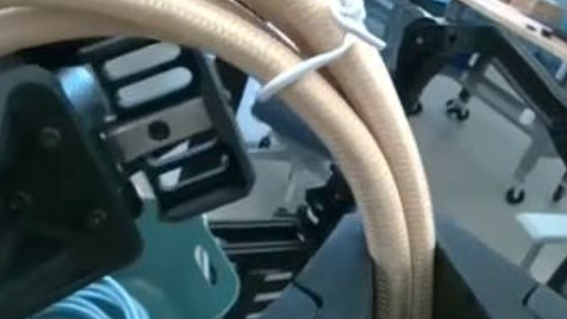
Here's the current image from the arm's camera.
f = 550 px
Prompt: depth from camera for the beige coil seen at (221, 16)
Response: about 0.088 m

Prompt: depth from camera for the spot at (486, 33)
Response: about 0.574 m

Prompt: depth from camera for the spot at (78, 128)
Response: about 0.144 m

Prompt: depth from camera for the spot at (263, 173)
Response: about 2.525 m

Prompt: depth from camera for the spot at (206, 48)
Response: about 0.090 m

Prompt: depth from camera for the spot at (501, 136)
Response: about 4.099 m

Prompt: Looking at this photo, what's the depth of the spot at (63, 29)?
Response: about 0.095 m

